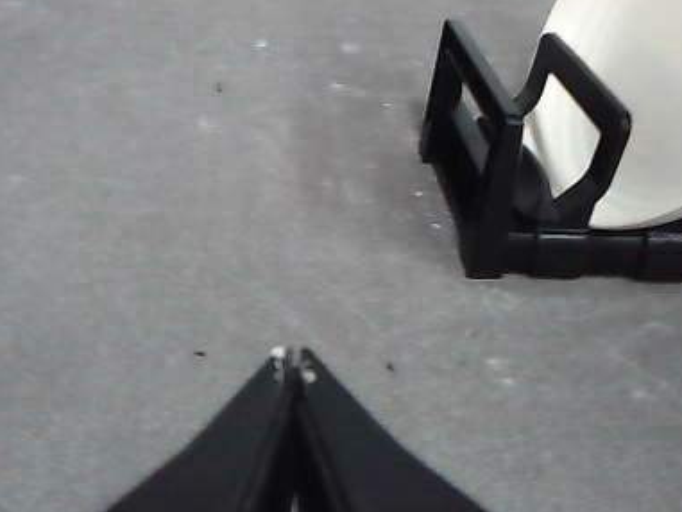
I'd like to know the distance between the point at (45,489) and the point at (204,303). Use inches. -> My estimate is 4.1 inches.
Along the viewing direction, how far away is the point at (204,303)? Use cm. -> The point at (204,303) sits about 33.1 centimeters away.
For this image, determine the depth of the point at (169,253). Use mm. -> I'd estimate 355 millimeters.
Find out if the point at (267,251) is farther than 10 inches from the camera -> yes
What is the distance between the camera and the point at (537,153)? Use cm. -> It's 44.2 centimeters away.
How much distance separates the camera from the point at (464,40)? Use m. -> Estimated at 0.404 meters.
